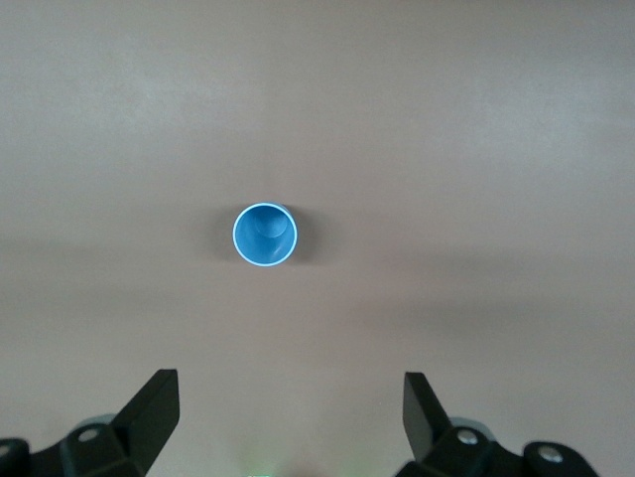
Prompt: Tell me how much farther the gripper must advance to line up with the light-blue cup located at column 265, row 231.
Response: about 16.5 in

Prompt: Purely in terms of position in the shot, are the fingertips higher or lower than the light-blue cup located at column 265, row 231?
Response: lower

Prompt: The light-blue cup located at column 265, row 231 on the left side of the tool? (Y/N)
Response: Y

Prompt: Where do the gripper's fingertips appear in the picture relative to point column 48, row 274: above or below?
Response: below

